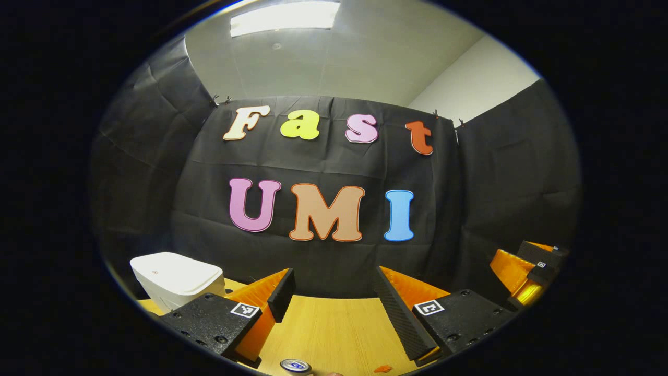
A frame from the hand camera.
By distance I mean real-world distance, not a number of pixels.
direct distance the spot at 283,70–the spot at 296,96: 1.117 m.
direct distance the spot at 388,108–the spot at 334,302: 1.243 m.
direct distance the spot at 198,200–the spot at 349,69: 2.018 m.
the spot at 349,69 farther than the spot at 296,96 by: 0.484 m.
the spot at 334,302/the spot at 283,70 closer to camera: The spot at 334,302.
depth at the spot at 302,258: 0.709 m.
